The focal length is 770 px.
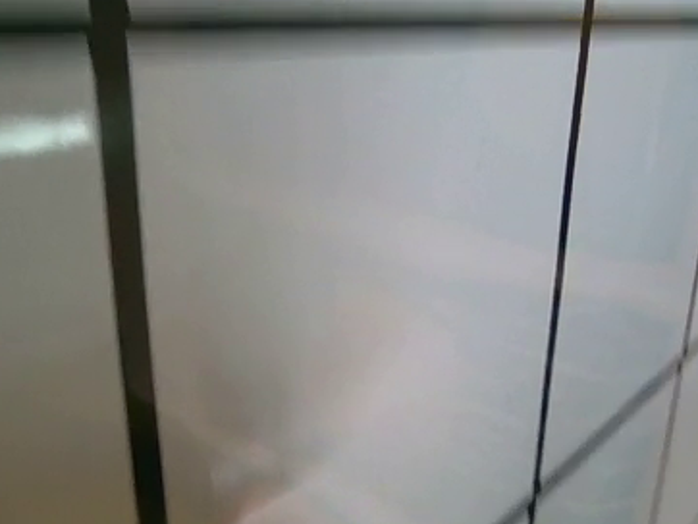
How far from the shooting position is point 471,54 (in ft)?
0.37

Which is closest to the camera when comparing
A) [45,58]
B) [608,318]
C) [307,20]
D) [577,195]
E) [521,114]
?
[45,58]

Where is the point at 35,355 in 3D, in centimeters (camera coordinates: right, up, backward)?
(-2.8, -0.8, -6.7)

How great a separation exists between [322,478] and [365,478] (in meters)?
0.01

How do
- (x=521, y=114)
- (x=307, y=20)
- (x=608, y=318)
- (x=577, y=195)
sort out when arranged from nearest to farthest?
(x=307, y=20)
(x=521, y=114)
(x=577, y=195)
(x=608, y=318)

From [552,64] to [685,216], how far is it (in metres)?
0.10

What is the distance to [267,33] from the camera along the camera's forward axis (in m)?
0.08

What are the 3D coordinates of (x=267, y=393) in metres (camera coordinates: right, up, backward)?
(-0.010, -0.016, -0.093)

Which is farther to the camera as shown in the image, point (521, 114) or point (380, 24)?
point (521, 114)

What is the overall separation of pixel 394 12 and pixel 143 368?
0.05 meters

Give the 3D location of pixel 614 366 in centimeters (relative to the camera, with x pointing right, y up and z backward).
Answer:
(6.6, -2.6, -19.3)

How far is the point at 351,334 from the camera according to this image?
4.11 inches

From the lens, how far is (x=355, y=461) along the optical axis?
111mm

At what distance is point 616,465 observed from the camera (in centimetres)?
21.3

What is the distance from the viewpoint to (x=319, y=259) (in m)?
0.10

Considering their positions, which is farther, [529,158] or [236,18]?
[529,158]

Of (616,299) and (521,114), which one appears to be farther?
(616,299)

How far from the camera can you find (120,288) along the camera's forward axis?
0.07m

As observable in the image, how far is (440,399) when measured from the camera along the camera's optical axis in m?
0.13

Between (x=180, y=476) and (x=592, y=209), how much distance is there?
0.358 feet

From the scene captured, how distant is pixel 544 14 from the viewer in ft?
0.42

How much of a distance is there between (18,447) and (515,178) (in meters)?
0.09

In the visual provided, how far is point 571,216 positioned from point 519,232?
21 mm
